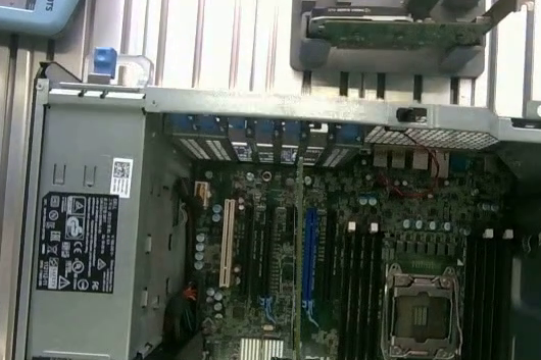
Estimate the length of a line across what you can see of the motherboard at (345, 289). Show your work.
True span: about 28.5 cm
Edges: (198, 285), (483, 293)
Apparent span = sqrt((483 - 198)^2 + (293 - 285)^2) = 285 px
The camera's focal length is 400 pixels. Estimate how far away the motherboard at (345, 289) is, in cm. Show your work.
Distance = focal length * true span / apparent span = 400 * 28.5 / 285 = 40.0 cm
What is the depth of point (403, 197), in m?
0.404
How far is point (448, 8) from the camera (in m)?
0.426
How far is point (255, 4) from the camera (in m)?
0.429
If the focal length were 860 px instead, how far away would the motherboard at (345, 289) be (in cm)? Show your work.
Distance = focal length * true span / apparent span = 860 * 28.5 / 285 = 86.0 cm
